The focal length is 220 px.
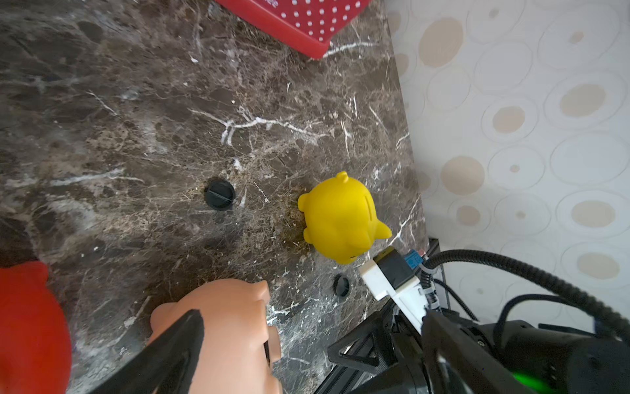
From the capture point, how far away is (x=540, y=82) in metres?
0.477

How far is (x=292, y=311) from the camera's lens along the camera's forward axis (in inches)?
12.77

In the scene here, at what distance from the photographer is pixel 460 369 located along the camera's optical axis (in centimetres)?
7.1

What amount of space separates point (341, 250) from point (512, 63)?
0.581 metres

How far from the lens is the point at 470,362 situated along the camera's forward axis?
6.7cm

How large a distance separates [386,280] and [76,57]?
34.0 centimetres

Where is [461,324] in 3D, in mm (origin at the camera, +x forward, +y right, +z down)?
(240, 163, 131)

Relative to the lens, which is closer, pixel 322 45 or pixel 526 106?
pixel 322 45

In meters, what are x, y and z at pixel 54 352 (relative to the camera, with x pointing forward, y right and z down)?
(0.128, -0.150, 0.085)

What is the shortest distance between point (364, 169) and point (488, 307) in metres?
0.593

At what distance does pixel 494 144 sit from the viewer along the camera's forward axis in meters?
0.558

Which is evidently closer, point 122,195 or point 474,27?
point 122,195

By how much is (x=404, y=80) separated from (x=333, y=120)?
39.4cm

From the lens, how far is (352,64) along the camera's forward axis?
46.8 cm

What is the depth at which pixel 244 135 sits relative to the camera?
0.294 meters

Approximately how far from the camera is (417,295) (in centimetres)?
21.7
